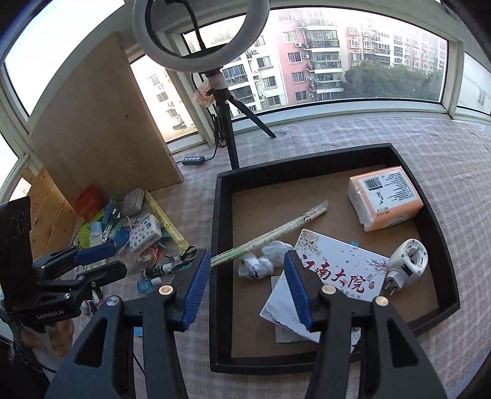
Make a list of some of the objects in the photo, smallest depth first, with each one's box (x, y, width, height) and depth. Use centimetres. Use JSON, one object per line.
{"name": "orange tissue pack", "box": [348, 166, 75, 66], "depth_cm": 22.1}
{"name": "crumpled plastic bag", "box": [238, 253, 36, 27], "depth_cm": 24.3}
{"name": "crumpled plastic bag", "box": [261, 240, 33, 28], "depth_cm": 24.8}
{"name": "black tripod", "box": [204, 69, 72, 100], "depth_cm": 29.9}
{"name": "yellow ruler", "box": [145, 191, 44, 64], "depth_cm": 30.4}
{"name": "crumpled plastic bag", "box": [194, 78, 21, 30], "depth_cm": 31.4}
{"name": "black tray", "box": [209, 143, 251, 231], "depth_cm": 32.5}

